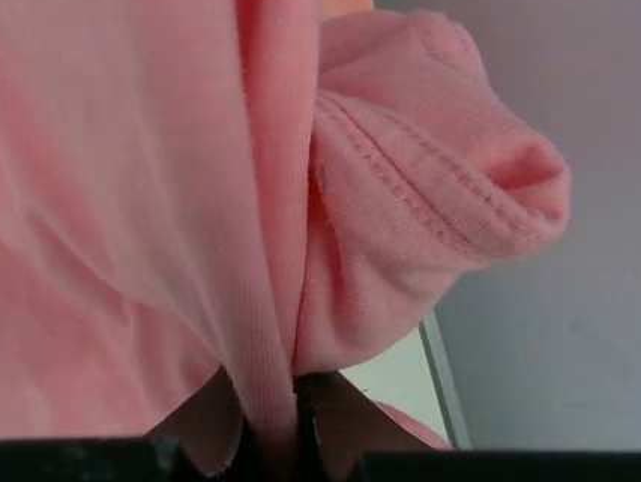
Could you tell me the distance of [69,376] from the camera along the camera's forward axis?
0.21m

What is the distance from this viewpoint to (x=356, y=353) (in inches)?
4.24

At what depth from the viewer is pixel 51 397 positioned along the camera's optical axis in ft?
0.70

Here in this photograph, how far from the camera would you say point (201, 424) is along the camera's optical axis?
8.4 centimetres

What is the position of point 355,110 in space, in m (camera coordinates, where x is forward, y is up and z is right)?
(0.101, 0.022, 0.006)

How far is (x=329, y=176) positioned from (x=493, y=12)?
194 millimetres

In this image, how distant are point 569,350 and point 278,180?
256 mm

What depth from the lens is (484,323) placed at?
34.8 centimetres

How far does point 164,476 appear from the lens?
32 millimetres

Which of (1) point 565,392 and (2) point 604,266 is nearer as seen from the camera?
(2) point 604,266

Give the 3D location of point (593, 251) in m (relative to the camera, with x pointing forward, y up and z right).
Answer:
(0.268, -0.005, 0.121)

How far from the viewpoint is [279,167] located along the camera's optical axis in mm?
98

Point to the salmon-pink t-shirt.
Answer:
(20,183)

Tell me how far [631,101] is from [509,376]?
181 mm

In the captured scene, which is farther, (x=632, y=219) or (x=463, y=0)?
(x=463, y=0)

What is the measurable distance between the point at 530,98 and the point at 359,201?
19.0 cm

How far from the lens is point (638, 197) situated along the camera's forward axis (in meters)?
0.24

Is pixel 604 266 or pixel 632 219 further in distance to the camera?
pixel 604 266
